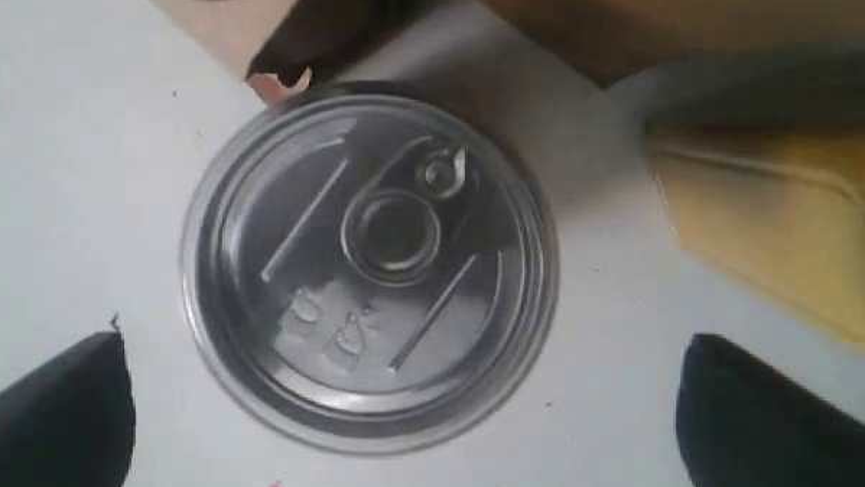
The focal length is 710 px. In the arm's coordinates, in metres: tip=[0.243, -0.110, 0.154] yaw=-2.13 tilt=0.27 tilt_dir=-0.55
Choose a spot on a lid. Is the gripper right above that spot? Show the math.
Lid: pixel (368, 265)
Spot straight below the gripper: (408, 332)
Error right in the image ≈ -0.008 m
Error up in the image ≈ 0.014 m
Image right, in the arm's axes = (cos(yaw), sin(yaw)) = (cos(-2.13), sin(-2.13)) = (-0.531, -0.848)
Image up, in the arm's axes = (-sin(yaw), cos(yaw)) = (0.848, -0.531)
Move = error right * image right + error up * image up = -0.008 * (-0.531, -0.848) + 0.014 * (0.848, -0.531) = (0.016, -0.001) m
Target = tip + move = (0.243, -0.110) + (0.016, -0.001) = (0.259, -0.111) m
Length of the move = sqrt(0.016^2 + (-0.001)^2) = 0.016 m
Lined up (within 0.02 m)? 0.016 < 0.02, so yes
